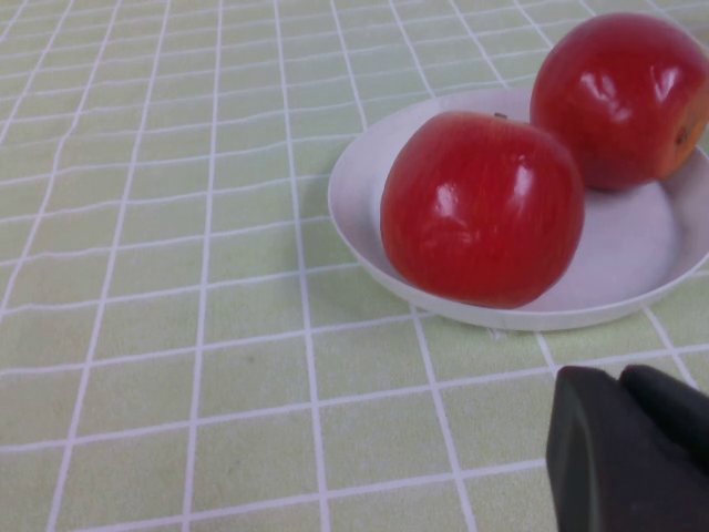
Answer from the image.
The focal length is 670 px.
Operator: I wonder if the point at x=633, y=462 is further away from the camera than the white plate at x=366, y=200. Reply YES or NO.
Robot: NO
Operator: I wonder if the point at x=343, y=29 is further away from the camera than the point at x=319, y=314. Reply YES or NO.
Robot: YES
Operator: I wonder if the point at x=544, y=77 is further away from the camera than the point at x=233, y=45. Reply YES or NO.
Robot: NO
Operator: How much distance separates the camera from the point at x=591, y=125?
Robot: About 11.9 inches
